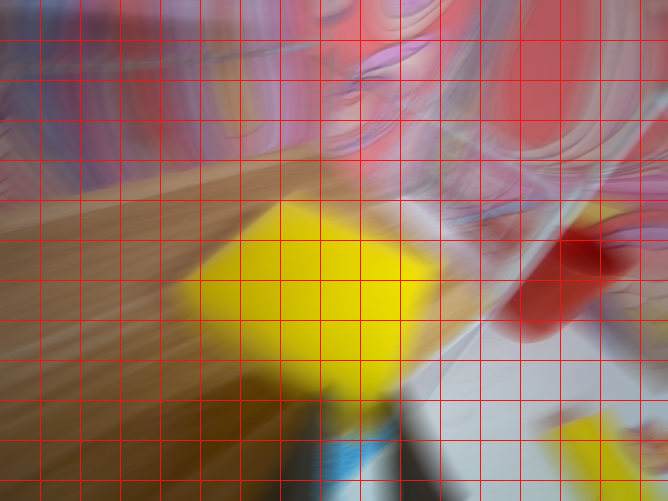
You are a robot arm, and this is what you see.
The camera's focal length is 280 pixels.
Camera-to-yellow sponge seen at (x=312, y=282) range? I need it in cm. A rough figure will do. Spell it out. Eleven centimetres
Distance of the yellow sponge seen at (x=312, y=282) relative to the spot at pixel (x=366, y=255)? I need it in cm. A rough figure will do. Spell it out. Three centimetres
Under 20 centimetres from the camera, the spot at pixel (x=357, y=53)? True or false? False
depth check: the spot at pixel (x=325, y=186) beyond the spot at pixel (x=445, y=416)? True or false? False
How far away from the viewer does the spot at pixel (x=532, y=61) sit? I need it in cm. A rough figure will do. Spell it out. Forty-six centimetres
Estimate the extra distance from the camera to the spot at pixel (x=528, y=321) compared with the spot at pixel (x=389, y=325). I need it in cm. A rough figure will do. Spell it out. Thirty-two centimetres
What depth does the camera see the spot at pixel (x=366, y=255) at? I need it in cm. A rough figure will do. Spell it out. Twelve centimetres
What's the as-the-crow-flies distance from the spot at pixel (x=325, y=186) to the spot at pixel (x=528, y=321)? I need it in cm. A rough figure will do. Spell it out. Forty centimetres
